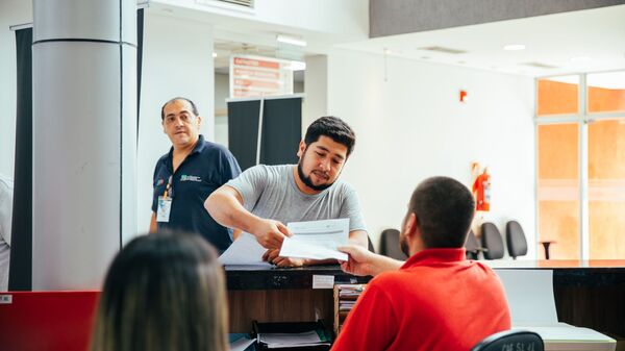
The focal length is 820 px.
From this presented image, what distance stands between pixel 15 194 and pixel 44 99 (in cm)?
158

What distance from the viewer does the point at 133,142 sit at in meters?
2.52

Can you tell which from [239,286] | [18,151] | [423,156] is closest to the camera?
[239,286]

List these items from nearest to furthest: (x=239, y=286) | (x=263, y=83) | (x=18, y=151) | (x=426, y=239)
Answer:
(x=426, y=239) < (x=239, y=286) < (x=18, y=151) < (x=263, y=83)

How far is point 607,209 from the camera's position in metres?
11.1

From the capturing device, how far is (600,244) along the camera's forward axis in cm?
1116

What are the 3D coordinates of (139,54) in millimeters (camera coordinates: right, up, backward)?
(-804, 560, -3816)

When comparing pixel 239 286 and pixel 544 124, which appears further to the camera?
pixel 544 124

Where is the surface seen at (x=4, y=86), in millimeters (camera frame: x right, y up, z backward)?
(-2322, 668, -6211)

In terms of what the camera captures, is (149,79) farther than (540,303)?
Yes

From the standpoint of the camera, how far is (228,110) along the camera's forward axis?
7617 mm

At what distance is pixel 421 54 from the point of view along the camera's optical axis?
9320 mm

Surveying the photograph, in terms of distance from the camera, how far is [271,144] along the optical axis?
730 centimetres

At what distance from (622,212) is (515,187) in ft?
4.67

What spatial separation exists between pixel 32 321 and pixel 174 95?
4.93m

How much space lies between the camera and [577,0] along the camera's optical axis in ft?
22.6

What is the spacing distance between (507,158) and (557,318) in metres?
8.01

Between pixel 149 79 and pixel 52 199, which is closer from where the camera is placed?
pixel 52 199

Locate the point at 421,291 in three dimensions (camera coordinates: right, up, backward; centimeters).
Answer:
(28, -29, -209)

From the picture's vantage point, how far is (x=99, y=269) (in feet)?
7.97

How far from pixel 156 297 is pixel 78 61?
146 cm

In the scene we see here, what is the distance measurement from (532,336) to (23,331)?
4.34 feet

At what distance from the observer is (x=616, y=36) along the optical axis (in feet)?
27.0
